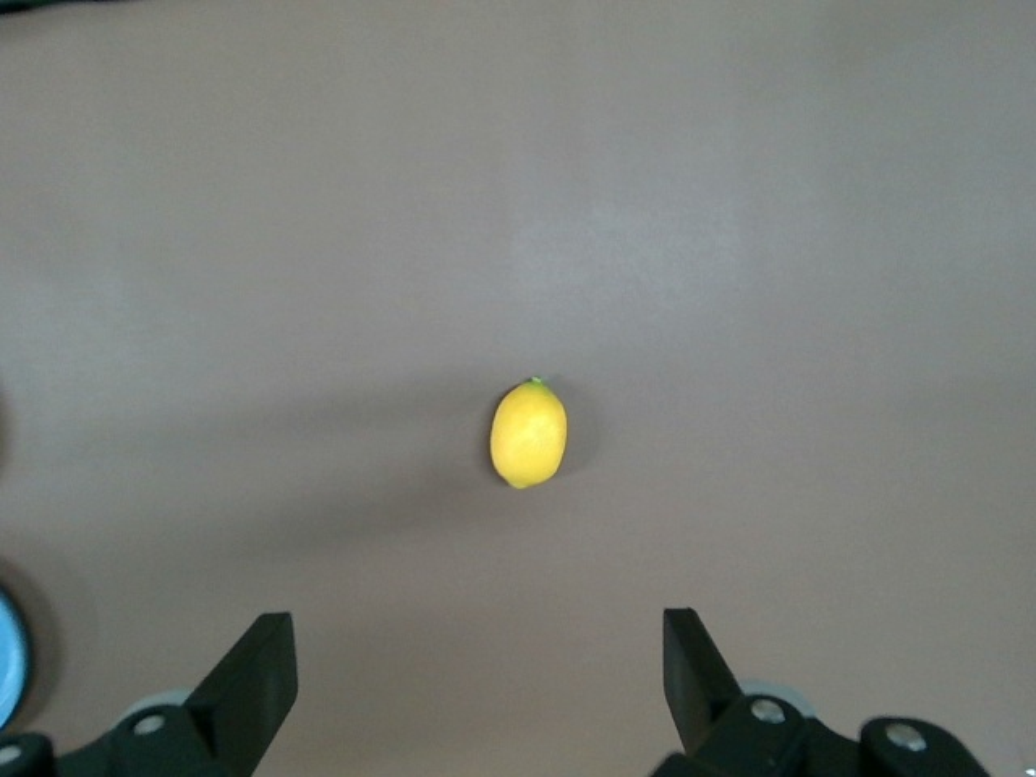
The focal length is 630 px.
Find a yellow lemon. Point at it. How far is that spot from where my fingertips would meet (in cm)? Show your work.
Where the fingertips would meet: at (480, 619), depth ≈ 16.4 cm
Yellow lemon: at (530, 424), depth ≈ 50.0 cm
Ahead = object depth - fingertip depth = 50.0 - 16.4 = 33.6 cm
Right of the fingertips ≈ 1.7 cm
Down from the fingertips ≈ -3.3 cm
Distance = √(ahead² + right² + down²) = √(33.6² + 1.7² + (-3.3)²) = 33.8 cm
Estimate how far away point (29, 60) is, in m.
0.518
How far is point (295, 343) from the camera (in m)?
0.544
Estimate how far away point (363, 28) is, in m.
0.515
